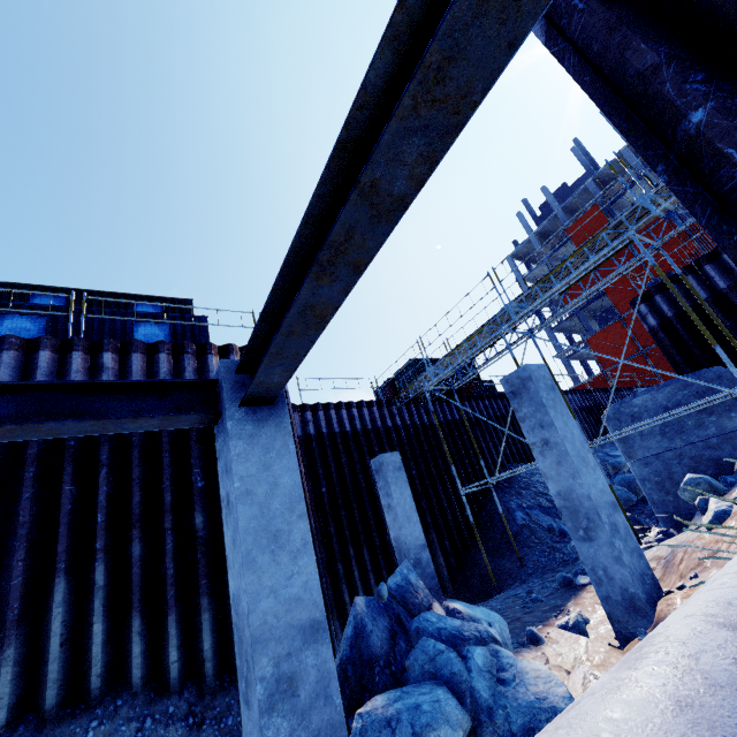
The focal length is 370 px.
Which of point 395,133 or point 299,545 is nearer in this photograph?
point 395,133

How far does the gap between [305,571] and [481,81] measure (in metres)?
3.45

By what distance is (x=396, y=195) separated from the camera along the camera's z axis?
5.93 feet

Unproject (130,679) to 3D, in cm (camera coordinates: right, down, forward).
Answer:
(-359, 470, 556)

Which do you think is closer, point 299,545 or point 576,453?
point 299,545

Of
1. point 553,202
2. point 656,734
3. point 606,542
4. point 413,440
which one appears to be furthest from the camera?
point 553,202

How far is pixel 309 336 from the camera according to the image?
9.04ft

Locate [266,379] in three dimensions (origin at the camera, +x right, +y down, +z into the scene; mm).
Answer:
(-882, 95, 3188)

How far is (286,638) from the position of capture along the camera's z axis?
2.83m

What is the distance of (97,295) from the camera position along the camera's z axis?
13172mm

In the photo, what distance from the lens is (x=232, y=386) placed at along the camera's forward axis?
362 centimetres

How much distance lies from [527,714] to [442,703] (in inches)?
35.0

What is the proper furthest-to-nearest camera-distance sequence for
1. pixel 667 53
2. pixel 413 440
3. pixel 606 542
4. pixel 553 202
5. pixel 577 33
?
1. pixel 553 202
2. pixel 413 440
3. pixel 606 542
4. pixel 577 33
5. pixel 667 53

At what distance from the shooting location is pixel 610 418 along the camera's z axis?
11.0 m

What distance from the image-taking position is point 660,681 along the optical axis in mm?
874

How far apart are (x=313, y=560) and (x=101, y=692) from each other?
16.6ft

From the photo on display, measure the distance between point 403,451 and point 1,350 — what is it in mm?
12312

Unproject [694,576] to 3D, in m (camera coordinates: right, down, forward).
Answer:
(4.55, 2.90, 5.14)

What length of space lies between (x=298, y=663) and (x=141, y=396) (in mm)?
2619

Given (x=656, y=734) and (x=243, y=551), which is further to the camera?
(x=243, y=551)

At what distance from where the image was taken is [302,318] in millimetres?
2520

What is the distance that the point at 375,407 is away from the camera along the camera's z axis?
1561 centimetres

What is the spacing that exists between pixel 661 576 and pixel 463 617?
12.8 ft
